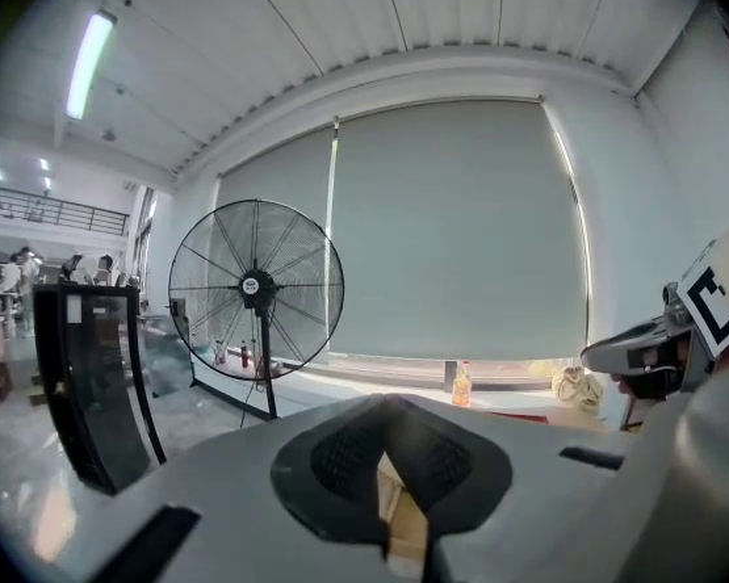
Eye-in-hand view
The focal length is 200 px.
Query: distance camera the surface at (x=461, y=126)
(A) 437 cm
(B) 110 cm
(C) 872 cm
(D) 219 cm
Result: (B) 110 cm
Query: distance camera the surface at (x=221, y=240)
(A) 80 cm
(B) 138 cm
Result: (A) 80 cm
Query: distance camera the surface at (x=377, y=238)
(A) 129 cm
(B) 72 cm
Result: (A) 129 cm
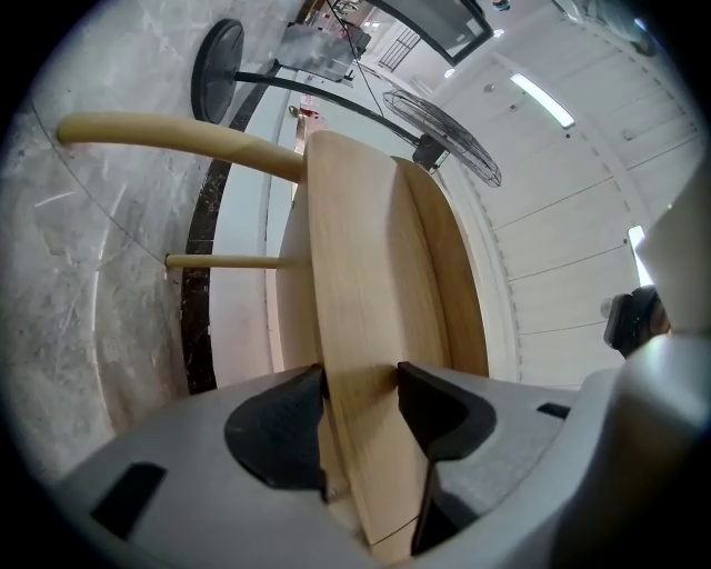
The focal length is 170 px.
Query: distance camera the surface at (x=398, y=151)
(A) 260 cm
(B) 175 cm
(C) 388 cm
(D) 578 cm
Result: (B) 175 cm
Query: distance camera the surface at (x=224, y=232)
(A) 29 cm
(B) 51 cm
Result: (B) 51 cm
Query: distance camera the surface at (x=413, y=130)
(A) 207 cm
(B) 657 cm
(C) 305 cm
(D) 448 cm
Result: (A) 207 cm
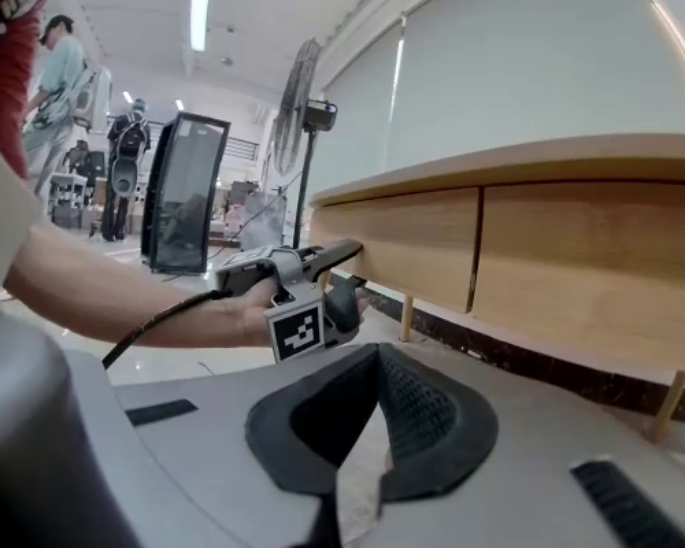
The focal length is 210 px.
Query: distance camera the surface at (x=241, y=69)
(A) 446 cm
(B) 233 cm
Result: (B) 233 cm
Query: distance camera the surface at (x=469, y=191)
(A) 15 cm
(B) 10 cm
Result: (A) 15 cm
Query: distance camera the surface at (x=202, y=188)
(A) 68 cm
(B) 121 cm
(C) 217 cm
Result: (B) 121 cm
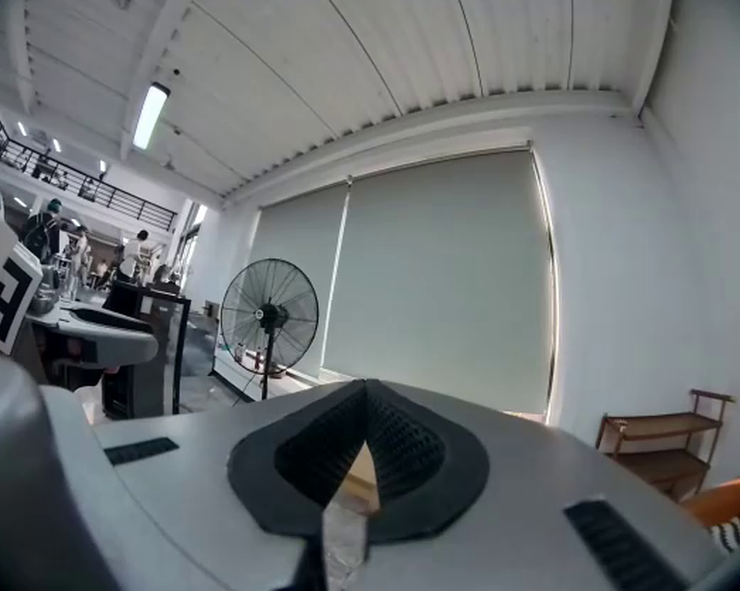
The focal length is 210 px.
Query: distance camera the surface at (x=508, y=226)
(A) 220 cm
(B) 131 cm
Result: (B) 131 cm
Query: distance camera the surface at (x=432, y=79)
(A) 163 cm
(B) 114 cm
Result: (B) 114 cm
Query: distance camera the surface at (x=231, y=143)
(A) 194 cm
(B) 59 cm
(C) 88 cm
(D) 130 cm
Result: (A) 194 cm
